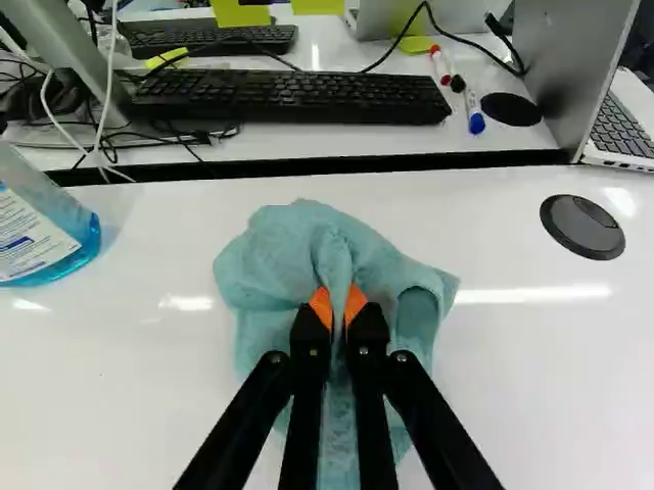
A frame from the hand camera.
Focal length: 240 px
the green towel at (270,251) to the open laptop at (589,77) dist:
14.6 in
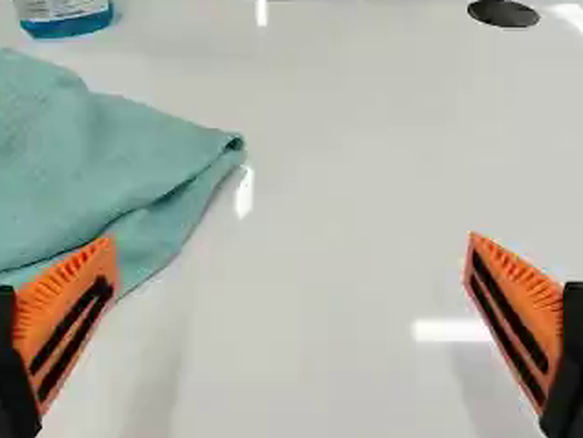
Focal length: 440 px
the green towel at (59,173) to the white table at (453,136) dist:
12.1 in
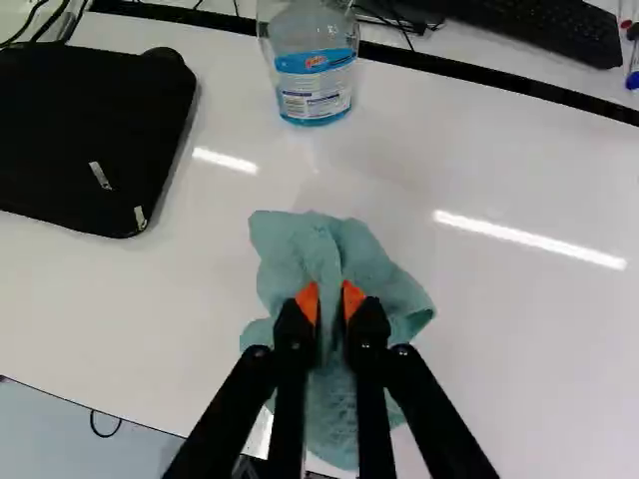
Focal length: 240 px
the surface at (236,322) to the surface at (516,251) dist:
15.6 in
